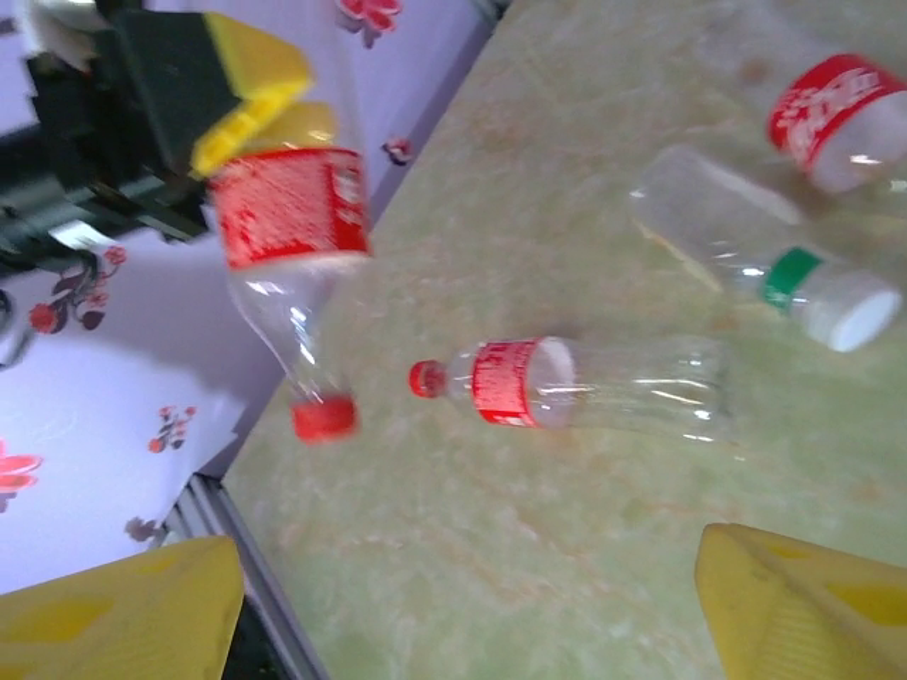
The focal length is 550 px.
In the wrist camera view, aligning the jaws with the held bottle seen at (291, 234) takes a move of 7.0 cm to the left and 1.7 cm up.
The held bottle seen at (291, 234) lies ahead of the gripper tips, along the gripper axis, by 15.3 cm.
